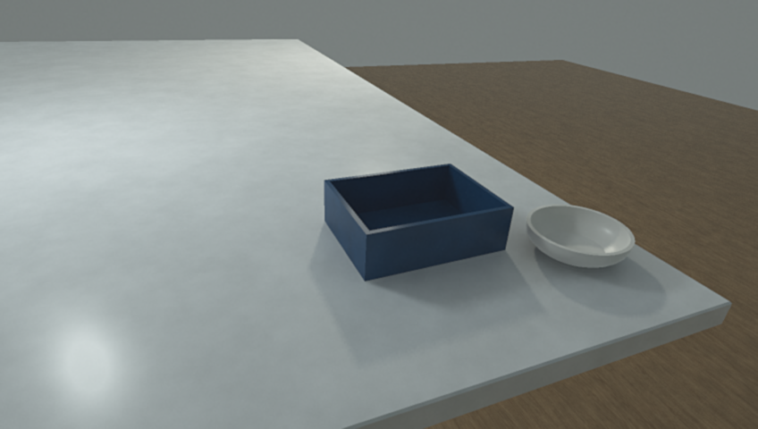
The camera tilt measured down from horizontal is 28°.
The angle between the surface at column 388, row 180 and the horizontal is 90°.
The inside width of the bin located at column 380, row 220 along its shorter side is 121 millimeters.
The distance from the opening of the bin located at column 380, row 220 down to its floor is 49 millimeters.
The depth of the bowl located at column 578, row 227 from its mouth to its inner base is 27 millimeters.
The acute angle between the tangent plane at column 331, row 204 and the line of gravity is 0°.
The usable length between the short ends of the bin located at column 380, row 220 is 162 millimeters.
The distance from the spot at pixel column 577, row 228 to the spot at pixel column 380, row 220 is 241 millimeters.
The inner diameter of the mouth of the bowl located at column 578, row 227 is 106 millimeters.
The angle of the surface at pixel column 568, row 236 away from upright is 89°.
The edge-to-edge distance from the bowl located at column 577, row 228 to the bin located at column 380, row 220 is 23 millimeters.
